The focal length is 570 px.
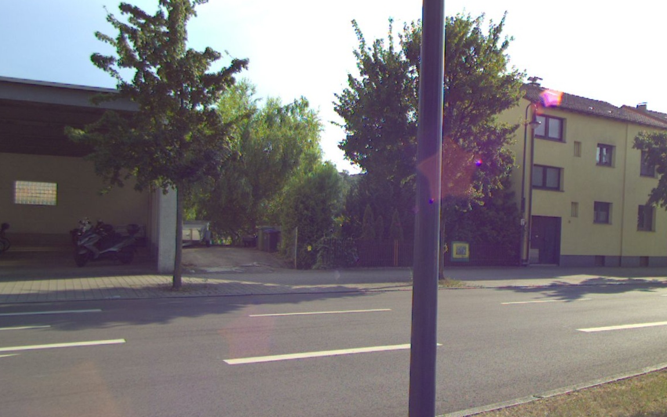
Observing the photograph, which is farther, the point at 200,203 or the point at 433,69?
the point at 200,203

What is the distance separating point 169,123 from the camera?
46.2ft

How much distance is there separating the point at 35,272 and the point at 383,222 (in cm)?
1518

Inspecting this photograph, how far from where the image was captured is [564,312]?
1060 cm

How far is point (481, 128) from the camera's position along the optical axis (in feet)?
59.6

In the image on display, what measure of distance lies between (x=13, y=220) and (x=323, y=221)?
19.3 metres

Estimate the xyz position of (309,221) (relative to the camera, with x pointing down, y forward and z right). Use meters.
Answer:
(0.52, 24.03, -0.97)

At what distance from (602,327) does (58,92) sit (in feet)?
49.6

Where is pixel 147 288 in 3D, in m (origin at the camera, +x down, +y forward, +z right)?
(1.81, 13.68, -4.32)

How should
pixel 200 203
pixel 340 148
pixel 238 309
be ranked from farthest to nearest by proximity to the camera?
1. pixel 200 203
2. pixel 340 148
3. pixel 238 309

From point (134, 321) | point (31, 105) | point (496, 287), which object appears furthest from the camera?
point (31, 105)

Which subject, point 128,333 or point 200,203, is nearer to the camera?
point 128,333

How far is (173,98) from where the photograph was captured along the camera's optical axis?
14435 mm

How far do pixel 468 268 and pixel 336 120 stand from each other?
737 cm

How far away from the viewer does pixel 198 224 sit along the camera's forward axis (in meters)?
25.3

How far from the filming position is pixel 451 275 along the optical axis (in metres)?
18.2

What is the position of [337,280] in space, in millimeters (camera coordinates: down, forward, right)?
(1975, 16122, 127)

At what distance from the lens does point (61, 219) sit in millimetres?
34169

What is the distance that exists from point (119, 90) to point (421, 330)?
986 centimetres

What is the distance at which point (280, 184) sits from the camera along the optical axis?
2897 cm

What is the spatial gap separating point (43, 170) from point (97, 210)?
350 centimetres

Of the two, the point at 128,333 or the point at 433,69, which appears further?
the point at 128,333

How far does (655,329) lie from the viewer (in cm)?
874
